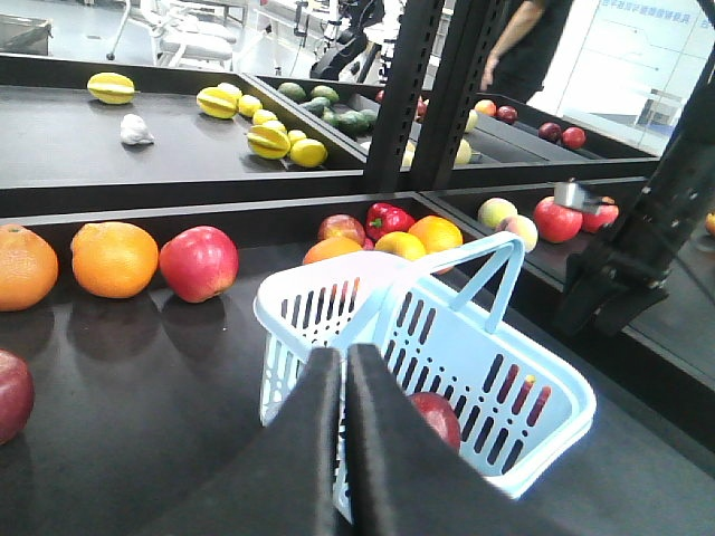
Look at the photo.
**Question:** If the red apple seen at (199, 259) had to go to where the basket seen at (522, 404) is, what would the move be in the camera's left/right, up/down and forward/back directions? Answer in cm.
**Answer:** 34.5 cm right; 13.5 cm down; 14.0 cm back.

**Question:** I'm curious, is the red apple narrower than 6 cm?
**Answer:** No.

**Question:** To reach the basket seen at (522, 404) in this image, which way should the red pepper go vertically?
**Answer:** Down.

**Question:** right or left: where does the red pepper have to go to get to the red apple?
**Answer:** Left.

**Question:** How does the basket seen at (522, 404) compare with the red pepper in distance from the camera? Answer farther or closer.
**Answer:** Closer.

